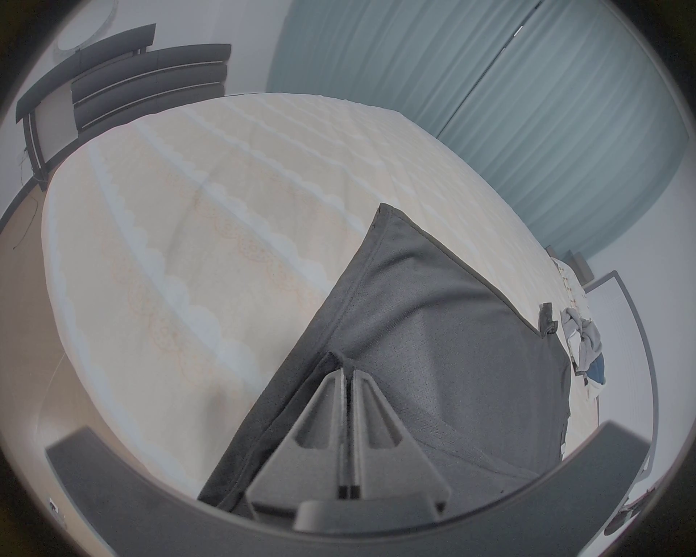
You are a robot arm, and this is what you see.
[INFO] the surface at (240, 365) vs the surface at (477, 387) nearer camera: The surface at (240, 365).
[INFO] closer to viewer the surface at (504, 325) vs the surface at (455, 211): The surface at (504, 325).
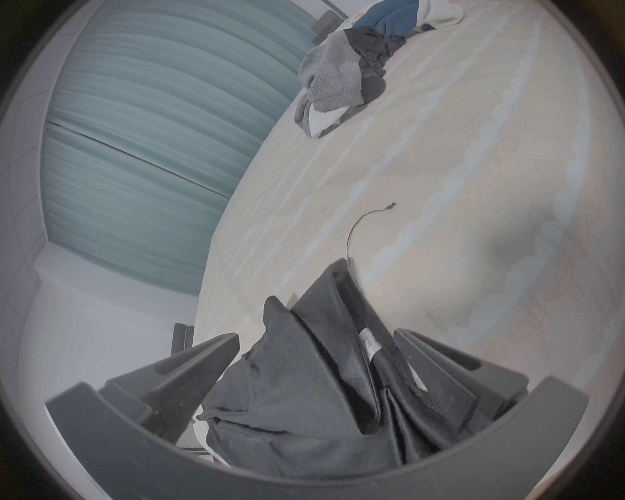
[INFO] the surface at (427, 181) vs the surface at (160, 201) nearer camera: The surface at (427, 181).
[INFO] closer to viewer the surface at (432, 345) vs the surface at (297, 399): The surface at (432, 345).
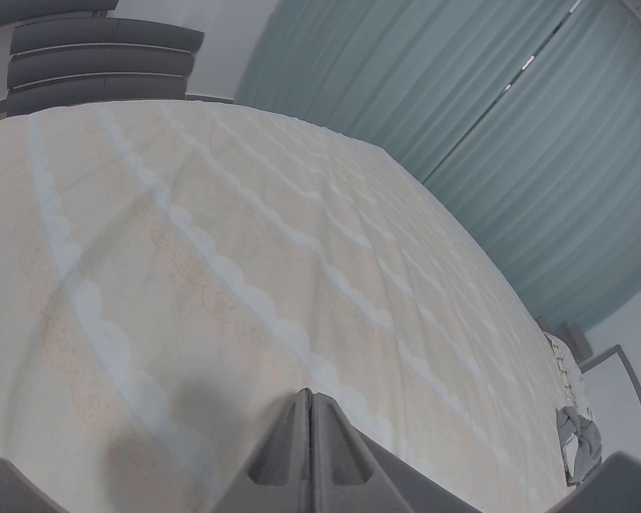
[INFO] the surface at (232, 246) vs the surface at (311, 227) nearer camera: The surface at (232, 246).
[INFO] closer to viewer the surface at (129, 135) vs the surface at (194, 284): The surface at (194, 284).
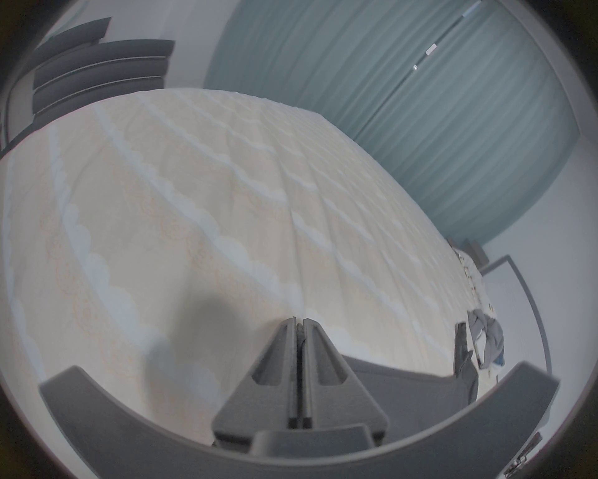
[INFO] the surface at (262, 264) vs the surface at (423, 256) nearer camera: The surface at (262, 264).
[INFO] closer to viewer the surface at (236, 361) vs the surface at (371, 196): The surface at (236, 361).
